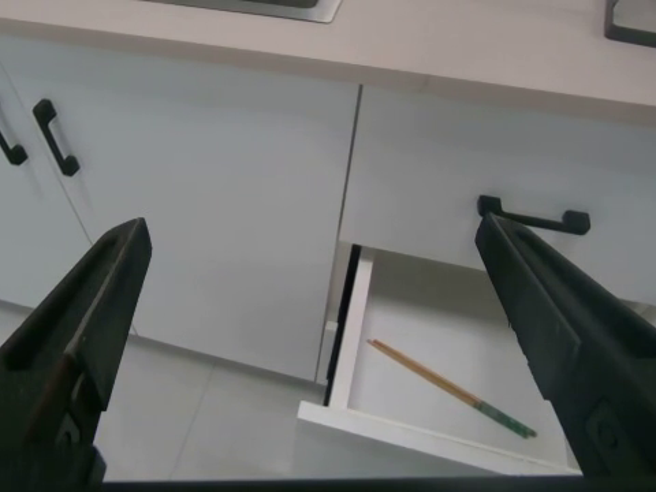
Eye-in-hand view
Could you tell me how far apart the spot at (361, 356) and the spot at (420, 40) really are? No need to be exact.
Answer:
Around 419mm
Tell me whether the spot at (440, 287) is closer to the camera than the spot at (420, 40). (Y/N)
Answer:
N
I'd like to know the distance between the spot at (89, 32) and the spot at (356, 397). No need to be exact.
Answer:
Around 503mm
